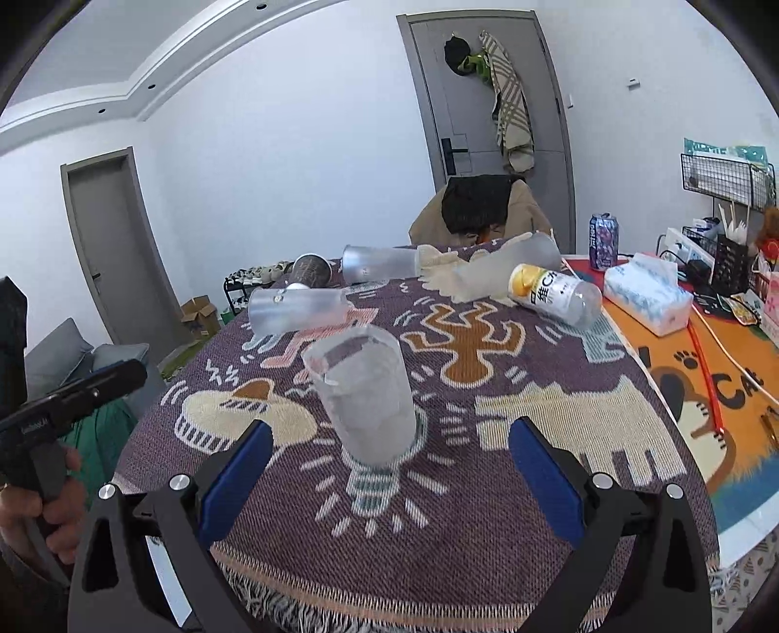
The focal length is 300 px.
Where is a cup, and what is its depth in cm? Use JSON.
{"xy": [365, 395], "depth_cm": 18.7}
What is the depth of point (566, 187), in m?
1.464
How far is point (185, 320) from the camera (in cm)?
236.1
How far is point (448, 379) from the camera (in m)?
0.318
